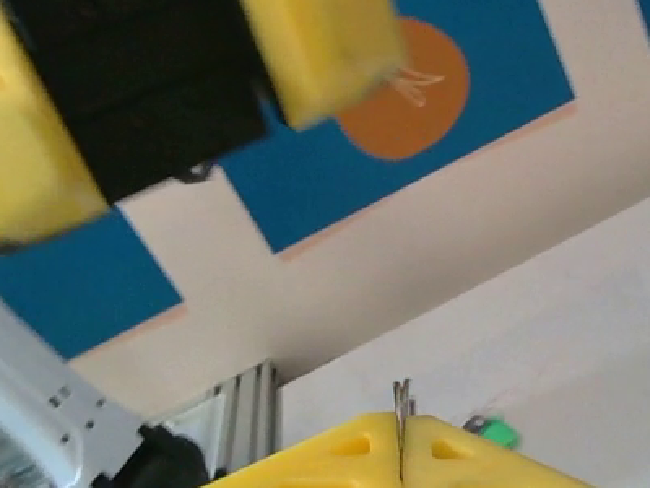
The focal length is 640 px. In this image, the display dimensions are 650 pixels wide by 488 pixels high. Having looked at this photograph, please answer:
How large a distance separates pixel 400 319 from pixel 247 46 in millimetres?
679

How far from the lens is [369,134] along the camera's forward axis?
739 millimetres

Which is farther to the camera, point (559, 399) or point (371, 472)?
point (559, 399)

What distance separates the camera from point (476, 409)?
570 millimetres

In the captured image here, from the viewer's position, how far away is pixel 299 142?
2.417ft

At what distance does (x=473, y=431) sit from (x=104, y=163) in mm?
455

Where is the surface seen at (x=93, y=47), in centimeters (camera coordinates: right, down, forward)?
(-5.9, -5.0, 16.9)

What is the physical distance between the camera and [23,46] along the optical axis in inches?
6.43

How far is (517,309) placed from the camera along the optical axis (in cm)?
66.5

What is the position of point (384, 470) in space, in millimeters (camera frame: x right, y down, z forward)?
(7, 26, 74)

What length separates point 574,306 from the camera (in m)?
0.619

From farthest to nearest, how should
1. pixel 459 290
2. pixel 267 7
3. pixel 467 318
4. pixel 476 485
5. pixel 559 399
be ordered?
pixel 459 290, pixel 467 318, pixel 559 399, pixel 267 7, pixel 476 485

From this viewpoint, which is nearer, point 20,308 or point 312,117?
point 312,117

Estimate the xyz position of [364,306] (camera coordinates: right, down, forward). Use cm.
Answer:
(5.2, 8.0, 82.0)

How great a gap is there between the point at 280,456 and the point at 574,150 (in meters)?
0.764

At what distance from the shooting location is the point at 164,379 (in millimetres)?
845

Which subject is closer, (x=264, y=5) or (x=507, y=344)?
(x=264, y=5)

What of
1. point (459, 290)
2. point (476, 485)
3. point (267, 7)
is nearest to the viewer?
point (476, 485)

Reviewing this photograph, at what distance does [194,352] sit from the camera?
83.2 cm

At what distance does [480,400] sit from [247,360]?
35.6 cm

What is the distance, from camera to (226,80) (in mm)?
184

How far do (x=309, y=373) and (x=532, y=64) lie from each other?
451 mm

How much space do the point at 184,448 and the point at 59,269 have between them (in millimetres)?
349
